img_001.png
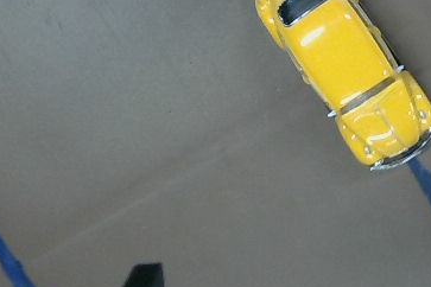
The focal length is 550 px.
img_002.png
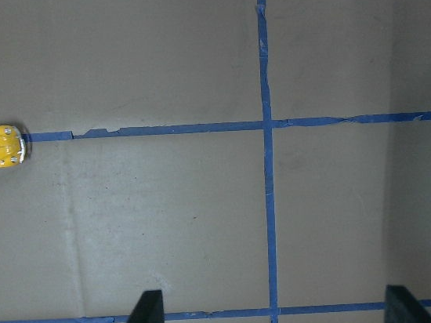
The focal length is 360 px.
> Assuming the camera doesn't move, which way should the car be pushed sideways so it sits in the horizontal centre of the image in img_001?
left
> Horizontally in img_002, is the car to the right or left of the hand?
left
